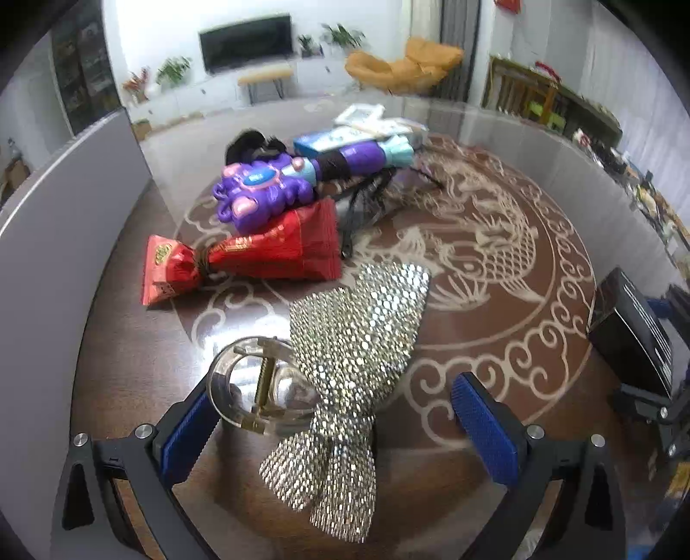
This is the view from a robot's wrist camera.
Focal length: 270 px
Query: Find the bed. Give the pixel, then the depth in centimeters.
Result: Not in frame.
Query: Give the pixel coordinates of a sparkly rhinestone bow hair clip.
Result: (354, 358)
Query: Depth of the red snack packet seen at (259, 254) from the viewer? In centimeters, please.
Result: 13.0 centimetres.
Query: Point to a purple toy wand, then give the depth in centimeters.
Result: (285, 181), 13.4 centimetres
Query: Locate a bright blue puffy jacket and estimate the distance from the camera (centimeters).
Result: No bright blue puffy jacket in this image.
